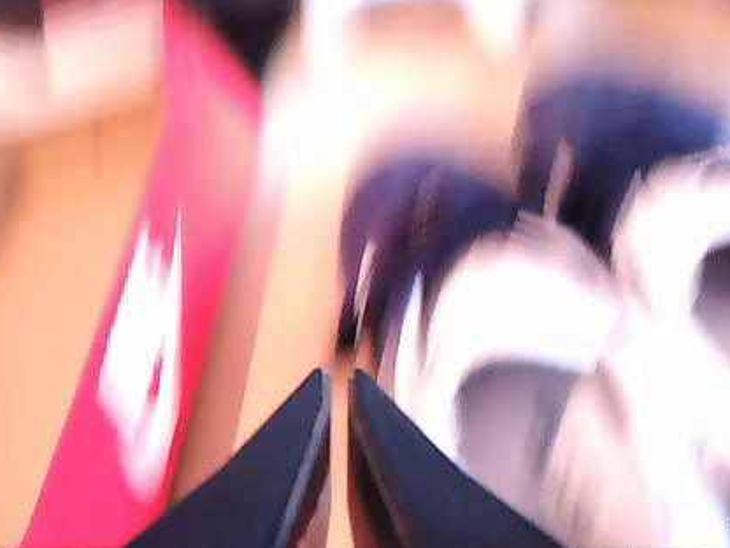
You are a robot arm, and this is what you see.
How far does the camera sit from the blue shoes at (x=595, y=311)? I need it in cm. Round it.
25 centimetres
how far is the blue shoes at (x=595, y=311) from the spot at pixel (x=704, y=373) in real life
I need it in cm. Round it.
3 centimetres
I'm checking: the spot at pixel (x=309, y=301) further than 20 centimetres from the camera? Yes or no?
yes
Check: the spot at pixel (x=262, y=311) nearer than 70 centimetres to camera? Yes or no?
yes
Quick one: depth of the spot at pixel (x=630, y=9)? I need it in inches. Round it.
17 inches
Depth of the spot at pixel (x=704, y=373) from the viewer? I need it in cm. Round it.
24 centimetres
